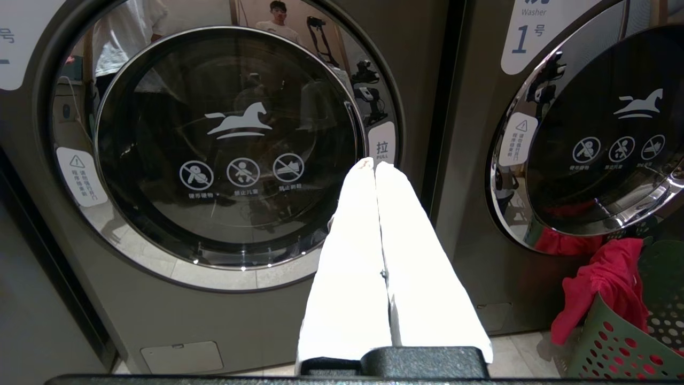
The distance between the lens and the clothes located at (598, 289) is 72cm.
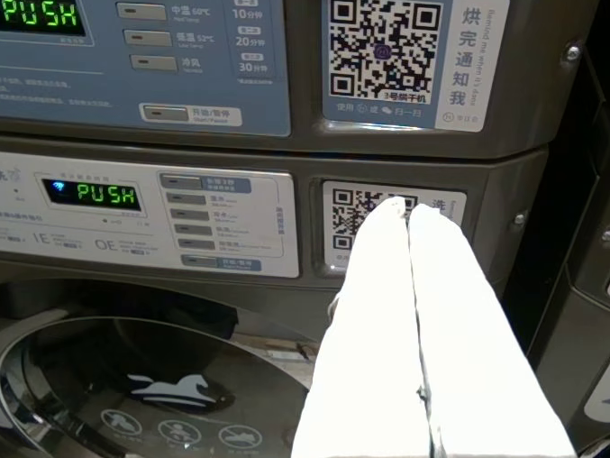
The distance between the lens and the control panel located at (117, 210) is 46cm.
